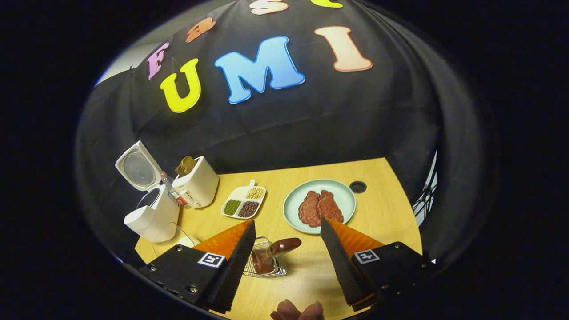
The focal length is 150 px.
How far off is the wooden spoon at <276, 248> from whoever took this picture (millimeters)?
140 mm
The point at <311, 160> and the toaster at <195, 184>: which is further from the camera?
the point at <311, 160>
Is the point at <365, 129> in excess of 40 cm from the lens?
yes
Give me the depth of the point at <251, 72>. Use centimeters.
46.2 cm
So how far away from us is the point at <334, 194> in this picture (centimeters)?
40.6 cm
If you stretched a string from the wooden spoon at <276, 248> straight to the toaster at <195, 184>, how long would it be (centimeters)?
46.7 cm
